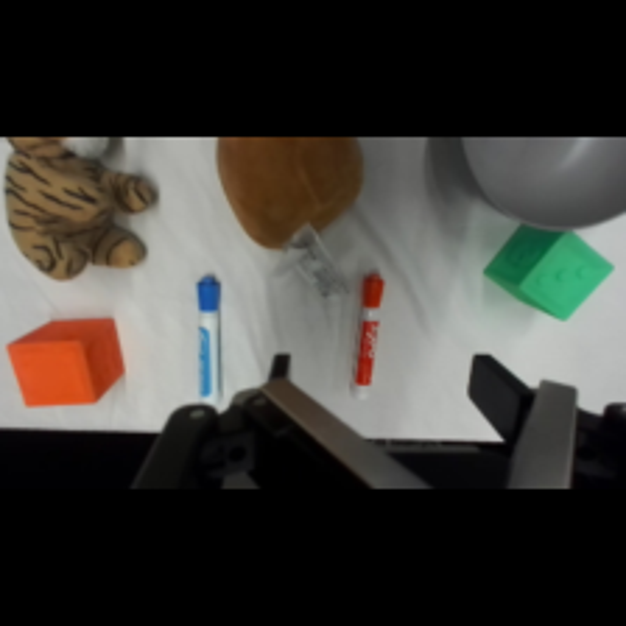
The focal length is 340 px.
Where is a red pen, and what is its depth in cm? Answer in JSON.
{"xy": [367, 331], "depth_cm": 31.1}
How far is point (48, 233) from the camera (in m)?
0.233
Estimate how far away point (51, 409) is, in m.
0.331
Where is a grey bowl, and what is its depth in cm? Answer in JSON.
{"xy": [537, 174], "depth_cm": 26.9}
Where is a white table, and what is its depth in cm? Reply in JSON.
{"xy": [169, 280], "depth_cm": 29.9}
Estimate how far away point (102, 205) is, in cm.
24.1
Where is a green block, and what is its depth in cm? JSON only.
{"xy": [549, 269], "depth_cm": 26.3}
